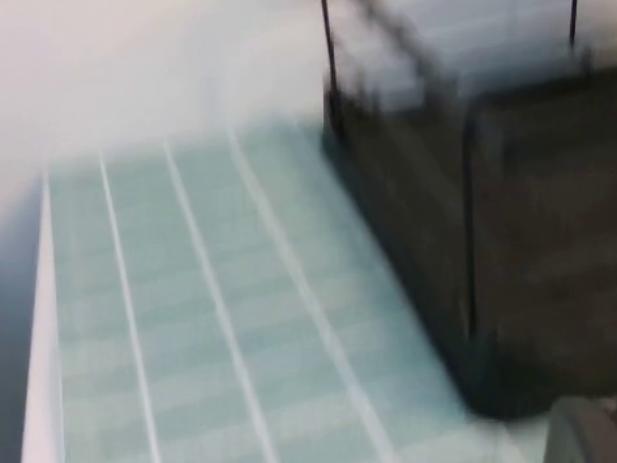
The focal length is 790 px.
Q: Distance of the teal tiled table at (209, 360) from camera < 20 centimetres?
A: no
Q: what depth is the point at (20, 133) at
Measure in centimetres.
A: It's about 58.6 centimetres away.
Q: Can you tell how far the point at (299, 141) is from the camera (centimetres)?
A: Somewhere near 60.4 centimetres.
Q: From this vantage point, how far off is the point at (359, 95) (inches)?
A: It's about 22.2 inches away.
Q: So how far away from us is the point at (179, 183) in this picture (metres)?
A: About 0.564 metres.
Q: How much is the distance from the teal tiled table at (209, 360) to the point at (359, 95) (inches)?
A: Close to 9.7 inches.
